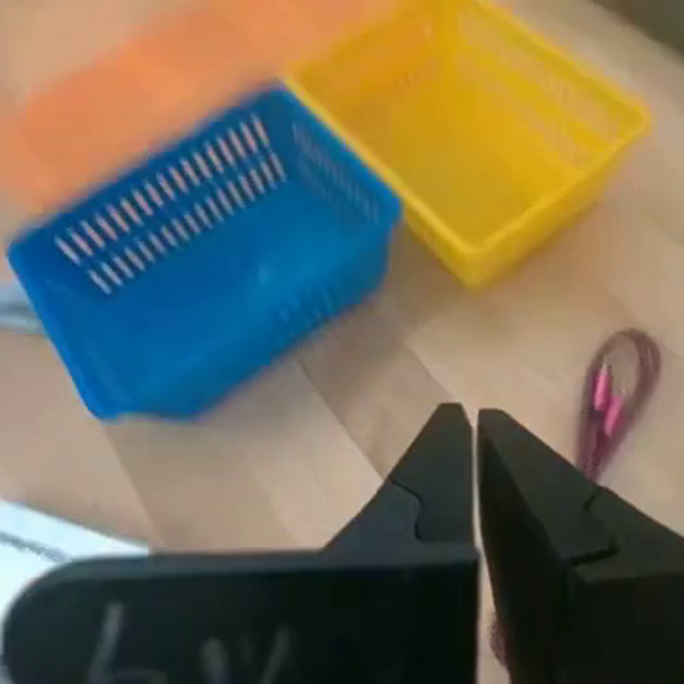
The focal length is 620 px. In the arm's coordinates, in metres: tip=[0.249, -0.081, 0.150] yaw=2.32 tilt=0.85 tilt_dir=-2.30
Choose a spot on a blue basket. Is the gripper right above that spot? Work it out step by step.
Blue basket: at (221, 249)
Going straight down, the gripper lands at: (489, 572)
Error right in the picture ≈ -0.138 m
Error up in the picture ≈ 0.166 m
Picture right, in the arm's axes = (cos(yaw), sin(yaw)) = (cos(2.32), sin(2.32)) = (-0.681, 0.732)
Picture up, in the arm's axes = (-sin(yaw), cos(yaw)) = (-0.732, -0.681)
Move = error right × picture right + error up × picture up = -0.138 × (-0.681, 0.732) + 0.166 × (-0.732, -0.681) = (-0.028, -0.214) m
Goal = tip + move = (0.249, -0.081) + (-0.028, -0.214) = (0.221, -0.295) m
Distance to move = √((-0.028)² + (-0.214)²) = 0.216 m
Lined up (within 0.02 m)? 0.216 ≥ 0.02, so no
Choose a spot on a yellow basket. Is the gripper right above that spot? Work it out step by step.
Yellow basket: at (491, 130)
Going straight down, the gripper lands at: (489, 572)
Error right in the picture ≈ 0.013 m
Error up in the picture ≈ 0.238 m
Picture right, in the arm's axes = (cos(yaw), sin(yaw)) = (cos(2.32), sin(2.32)) = (-0.681, 0.732)
Picture up, in the arm's axes = (-sin(yaw), cos(yaw)) = (-0.732, -0.681)
Move = error right × picture right + error up × picture up = 0.013 × (-0.681, 0.732) + 0.238 × (-0.732, -0.681) = (-0.183, -0.153) m
Goal = tip + move = (0.249, -0.081) + (-0.183, -0.153) = (0.066, -0.234) m
Distance to move = √((-0.183)² + (-0.153)²) = 0.239 m
Lined up (within 0.02 m)? 0.239 ≥ 0.02, so no
